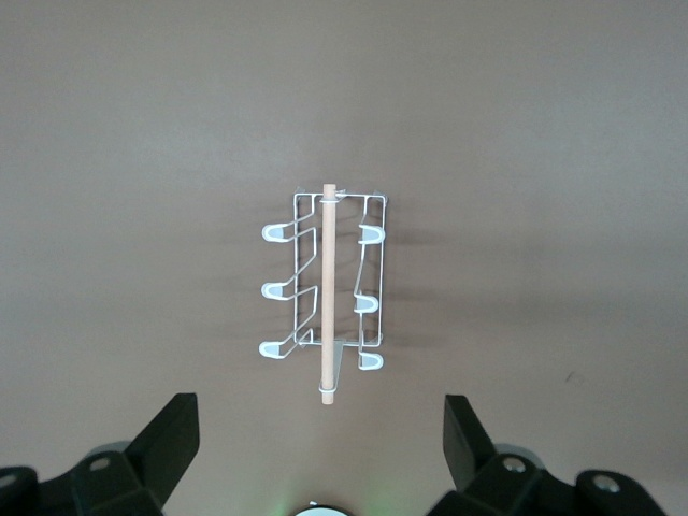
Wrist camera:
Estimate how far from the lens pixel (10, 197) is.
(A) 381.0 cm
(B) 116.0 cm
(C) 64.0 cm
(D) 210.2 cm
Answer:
(C) 64.0 cm
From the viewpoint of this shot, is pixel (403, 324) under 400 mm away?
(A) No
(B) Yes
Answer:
(A) No
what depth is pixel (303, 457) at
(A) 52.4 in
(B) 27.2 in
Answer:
(B) 27.2 in
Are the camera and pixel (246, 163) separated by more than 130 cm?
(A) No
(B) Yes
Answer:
(A) No
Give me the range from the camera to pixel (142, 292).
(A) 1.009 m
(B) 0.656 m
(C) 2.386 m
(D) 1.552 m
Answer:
(B) 0.656 m
